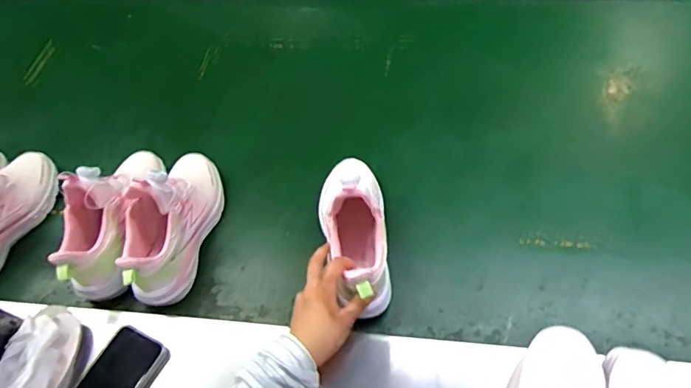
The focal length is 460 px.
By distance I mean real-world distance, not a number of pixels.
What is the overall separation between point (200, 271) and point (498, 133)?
1.790 feet

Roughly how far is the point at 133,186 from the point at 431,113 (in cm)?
50.6

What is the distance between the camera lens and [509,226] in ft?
2.26

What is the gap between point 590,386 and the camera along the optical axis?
1.487 feet

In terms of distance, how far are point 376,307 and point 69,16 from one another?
2.925ft

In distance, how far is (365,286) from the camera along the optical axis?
53.8cm

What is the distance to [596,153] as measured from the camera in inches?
28.88

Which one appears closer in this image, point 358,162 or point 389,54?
point 358,162

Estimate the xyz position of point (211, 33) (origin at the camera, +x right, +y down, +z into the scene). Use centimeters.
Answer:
(-31.3, -37.5, 107.9)

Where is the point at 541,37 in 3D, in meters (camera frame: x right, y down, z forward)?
(0.421, -0.337, 0.992)

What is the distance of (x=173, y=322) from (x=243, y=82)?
20.54 inches

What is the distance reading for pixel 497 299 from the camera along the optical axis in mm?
623

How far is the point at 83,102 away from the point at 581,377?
3.463ft

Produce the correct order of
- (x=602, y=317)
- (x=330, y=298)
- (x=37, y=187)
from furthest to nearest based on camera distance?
(x=37, y=187) > (x=602, y=317) > (x=330, y=298)

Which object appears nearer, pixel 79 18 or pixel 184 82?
pixel 79 18

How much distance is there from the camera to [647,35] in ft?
3.07

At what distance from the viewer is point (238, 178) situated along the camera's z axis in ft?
2.49

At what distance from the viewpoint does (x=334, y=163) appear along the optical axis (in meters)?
0.72

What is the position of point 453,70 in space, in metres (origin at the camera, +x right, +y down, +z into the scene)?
(0.228, -0.261, 0.974)

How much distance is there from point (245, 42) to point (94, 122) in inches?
15.88

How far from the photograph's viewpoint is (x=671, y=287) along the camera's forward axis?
60.0cm

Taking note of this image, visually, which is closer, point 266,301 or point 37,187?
point 266,301

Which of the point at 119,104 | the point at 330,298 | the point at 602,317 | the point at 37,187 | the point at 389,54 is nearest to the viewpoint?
the point at 330,298
